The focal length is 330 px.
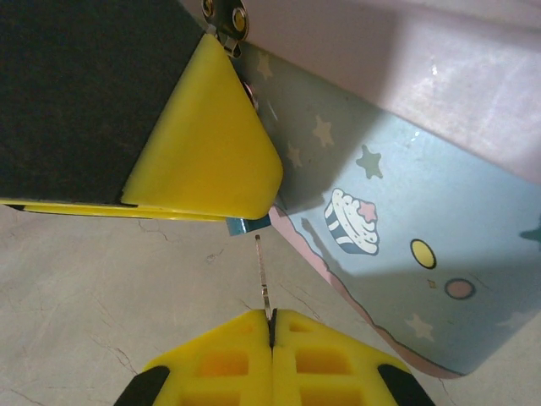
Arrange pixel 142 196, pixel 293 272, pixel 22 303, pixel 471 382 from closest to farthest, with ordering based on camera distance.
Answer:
1. pixel 142 196
2. pixel 471 382
3. pixel 293 272
4. pixel 22 303

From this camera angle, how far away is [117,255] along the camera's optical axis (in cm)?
21.7

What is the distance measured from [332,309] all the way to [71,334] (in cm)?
16.0

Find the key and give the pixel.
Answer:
(263, 275)

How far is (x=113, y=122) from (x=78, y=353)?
190 millimetres

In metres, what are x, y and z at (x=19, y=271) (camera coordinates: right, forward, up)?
(-0.186, 0.248, -0.050)

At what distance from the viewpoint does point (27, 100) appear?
0.144 ft

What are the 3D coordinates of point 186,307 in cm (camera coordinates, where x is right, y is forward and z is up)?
(-4.3, 18.0, -5.6)

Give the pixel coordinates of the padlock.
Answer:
(248, 225)

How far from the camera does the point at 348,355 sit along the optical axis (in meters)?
0.067

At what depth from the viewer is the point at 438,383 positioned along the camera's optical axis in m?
0.123

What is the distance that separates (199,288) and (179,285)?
0.014 m

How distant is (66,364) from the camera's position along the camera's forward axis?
0.191 meters

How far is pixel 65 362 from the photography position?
19.2 centimetres

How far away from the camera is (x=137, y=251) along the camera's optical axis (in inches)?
8.36

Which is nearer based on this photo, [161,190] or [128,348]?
[161,190]

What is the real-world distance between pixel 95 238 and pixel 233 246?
0.371 feet

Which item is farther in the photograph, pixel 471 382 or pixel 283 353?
pixel 471 382

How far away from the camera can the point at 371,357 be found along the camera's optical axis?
0.066 meters
